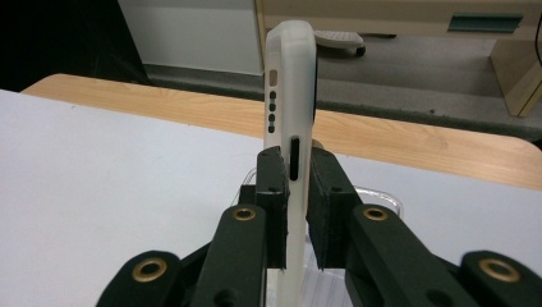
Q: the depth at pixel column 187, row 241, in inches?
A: 9.5in or so.
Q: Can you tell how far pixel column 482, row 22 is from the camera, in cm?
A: Pixel column 482, row 22 sits about 101.1cm away.
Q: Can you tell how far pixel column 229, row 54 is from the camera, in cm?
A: Roughly 148.2cm.
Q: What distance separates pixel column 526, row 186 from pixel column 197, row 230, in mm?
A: I get 319mm.
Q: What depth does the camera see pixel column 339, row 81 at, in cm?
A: Close to 153.7cm.
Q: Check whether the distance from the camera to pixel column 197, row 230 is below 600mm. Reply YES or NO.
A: YES.
